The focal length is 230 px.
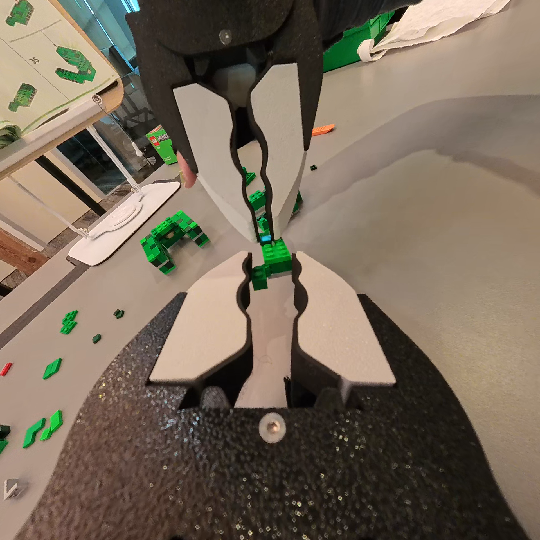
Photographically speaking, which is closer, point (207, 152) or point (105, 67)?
point (207, 152)

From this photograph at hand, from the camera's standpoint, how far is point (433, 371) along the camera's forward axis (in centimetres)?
6.5

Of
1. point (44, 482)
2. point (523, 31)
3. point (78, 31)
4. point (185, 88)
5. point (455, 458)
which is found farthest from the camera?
point (78, 31)

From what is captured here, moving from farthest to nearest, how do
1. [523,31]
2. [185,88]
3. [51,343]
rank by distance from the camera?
[523,31], [51,343], [185,88]

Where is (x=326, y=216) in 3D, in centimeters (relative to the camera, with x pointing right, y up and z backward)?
(6.0, 5.6, -23.8)

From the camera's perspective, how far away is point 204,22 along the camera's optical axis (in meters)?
0.105

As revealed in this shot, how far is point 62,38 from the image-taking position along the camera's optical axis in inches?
13.43

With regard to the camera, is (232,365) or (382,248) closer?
(232,365)

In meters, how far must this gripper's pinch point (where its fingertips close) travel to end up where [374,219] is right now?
0.125

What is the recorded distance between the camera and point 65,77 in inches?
13.43

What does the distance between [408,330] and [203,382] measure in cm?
13.4

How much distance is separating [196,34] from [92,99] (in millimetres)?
381

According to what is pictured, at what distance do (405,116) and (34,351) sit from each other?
1.871 feet

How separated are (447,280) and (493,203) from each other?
83mm

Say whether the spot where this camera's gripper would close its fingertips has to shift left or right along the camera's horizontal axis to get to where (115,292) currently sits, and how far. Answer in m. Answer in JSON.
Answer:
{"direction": "left", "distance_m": 0.206}

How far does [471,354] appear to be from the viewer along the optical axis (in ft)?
0.409

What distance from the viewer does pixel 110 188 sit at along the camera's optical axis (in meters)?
3.317

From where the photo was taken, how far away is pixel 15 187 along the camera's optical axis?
261.4 cm

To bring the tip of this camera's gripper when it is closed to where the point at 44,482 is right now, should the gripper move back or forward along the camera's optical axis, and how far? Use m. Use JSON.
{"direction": "forward", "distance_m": 0.026}

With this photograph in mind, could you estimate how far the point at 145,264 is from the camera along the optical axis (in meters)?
0.317

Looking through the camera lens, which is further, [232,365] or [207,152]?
[207,152]

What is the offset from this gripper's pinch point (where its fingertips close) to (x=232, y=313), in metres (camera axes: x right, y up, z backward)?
(-0.014, -0.025, 0.059)

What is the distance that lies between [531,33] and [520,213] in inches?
14.66

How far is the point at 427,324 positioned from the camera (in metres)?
0.142

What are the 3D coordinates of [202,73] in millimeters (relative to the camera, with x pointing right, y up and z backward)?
(-34, 99, -115)

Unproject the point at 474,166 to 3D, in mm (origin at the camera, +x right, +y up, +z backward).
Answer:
(186, 93, -205)

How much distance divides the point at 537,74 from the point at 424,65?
0.604 ft
